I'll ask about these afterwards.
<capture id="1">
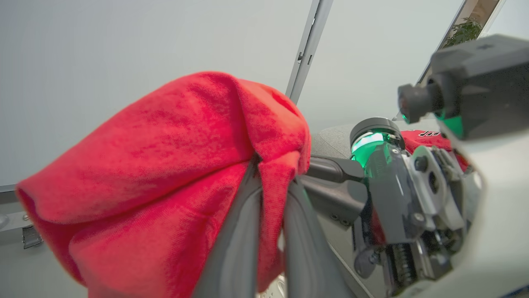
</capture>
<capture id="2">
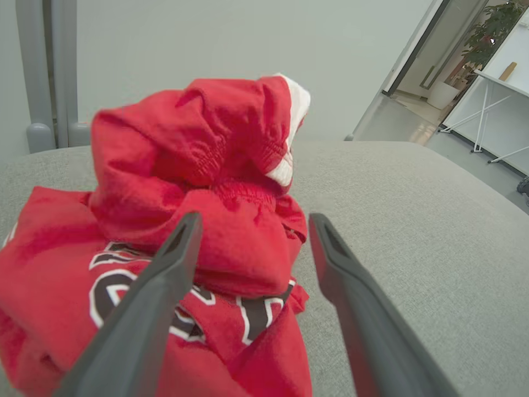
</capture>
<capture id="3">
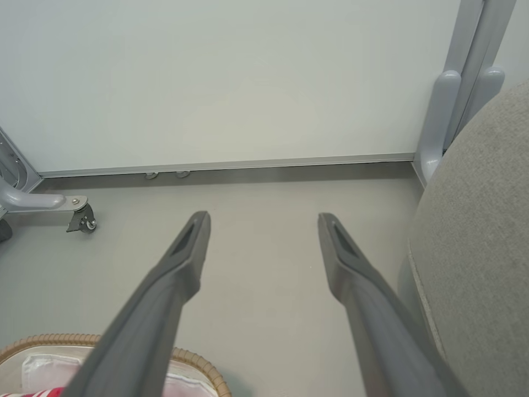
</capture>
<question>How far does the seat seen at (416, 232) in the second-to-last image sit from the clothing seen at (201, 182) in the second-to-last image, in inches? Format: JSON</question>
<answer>{"estimate_in": 14.0}</answer>
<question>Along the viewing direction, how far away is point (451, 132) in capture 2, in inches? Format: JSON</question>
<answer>{"estimate_in": 131.3}</answer>
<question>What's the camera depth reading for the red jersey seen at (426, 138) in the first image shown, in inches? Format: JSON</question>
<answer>{"estimate_in": 16.0}</answer>
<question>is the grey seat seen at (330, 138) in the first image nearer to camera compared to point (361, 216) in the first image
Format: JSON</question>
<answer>{"estimate": false}</answer>
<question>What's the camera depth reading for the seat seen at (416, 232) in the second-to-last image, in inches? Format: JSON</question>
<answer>{"estimate_in": 15.2}</answer>
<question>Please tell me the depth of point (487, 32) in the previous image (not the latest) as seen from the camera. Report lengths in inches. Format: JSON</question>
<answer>{"estimate_in": 128.5}</answer>
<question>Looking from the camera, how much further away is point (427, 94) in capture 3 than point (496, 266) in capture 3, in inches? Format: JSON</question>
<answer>{"estimate_in": 11.1}</answer>
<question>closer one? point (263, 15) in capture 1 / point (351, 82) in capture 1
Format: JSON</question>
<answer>{"estimate": "point (263, 15) in capture 1"}</answer>
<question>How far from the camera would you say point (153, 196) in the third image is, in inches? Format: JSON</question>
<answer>{"estimate_in": 26.5}</answer>
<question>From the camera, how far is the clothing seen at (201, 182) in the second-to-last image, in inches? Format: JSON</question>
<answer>{"estimate_in": 5.2}</answer>
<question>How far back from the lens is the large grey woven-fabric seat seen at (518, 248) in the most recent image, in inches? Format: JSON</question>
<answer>{"estimate_in": 6.7}</answer>
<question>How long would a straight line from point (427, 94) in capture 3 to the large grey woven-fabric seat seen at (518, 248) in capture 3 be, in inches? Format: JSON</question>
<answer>{"estimate_in": 15.1}</answer>
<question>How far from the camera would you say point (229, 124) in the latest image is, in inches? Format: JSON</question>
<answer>{"estimate_in": 21.3}</answer>
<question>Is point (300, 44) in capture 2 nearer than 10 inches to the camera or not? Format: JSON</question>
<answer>{"estimate": false}</answer>
